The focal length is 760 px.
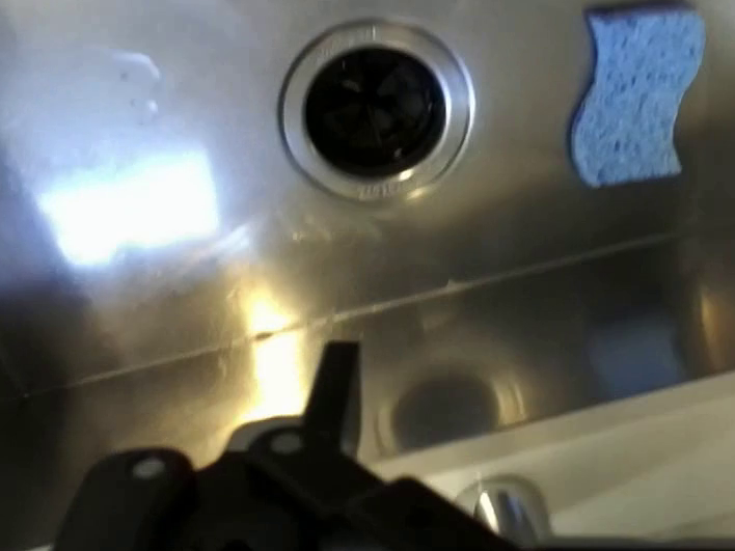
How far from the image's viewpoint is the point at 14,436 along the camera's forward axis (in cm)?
51.2

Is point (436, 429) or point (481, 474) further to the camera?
point (436, 429)

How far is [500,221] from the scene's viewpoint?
1.694ft

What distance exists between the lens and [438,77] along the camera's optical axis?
18.13 inches

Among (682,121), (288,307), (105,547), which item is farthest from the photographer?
(288,307)

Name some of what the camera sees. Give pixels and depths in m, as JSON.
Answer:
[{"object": "drain", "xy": [376, 111], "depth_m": 0.471}, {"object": "blue sponge", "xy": [638, 95], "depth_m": 0.459}]

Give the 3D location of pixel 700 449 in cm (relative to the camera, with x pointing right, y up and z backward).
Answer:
(18.7, -9.8, -41.3)

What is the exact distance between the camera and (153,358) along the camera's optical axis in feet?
1.776

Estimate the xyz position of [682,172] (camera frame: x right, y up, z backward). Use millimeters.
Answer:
(215, 70, -508)

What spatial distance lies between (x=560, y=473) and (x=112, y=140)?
0.319m

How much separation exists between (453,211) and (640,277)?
5.42 inches

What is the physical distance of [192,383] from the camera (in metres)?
0.522

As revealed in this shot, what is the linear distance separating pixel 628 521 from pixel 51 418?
377 millimetres

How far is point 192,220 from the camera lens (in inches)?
19.38

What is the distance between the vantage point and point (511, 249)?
0.529m

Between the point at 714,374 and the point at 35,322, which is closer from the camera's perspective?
the point at 714,374

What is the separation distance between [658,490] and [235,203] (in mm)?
309

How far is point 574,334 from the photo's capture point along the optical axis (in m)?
0.484
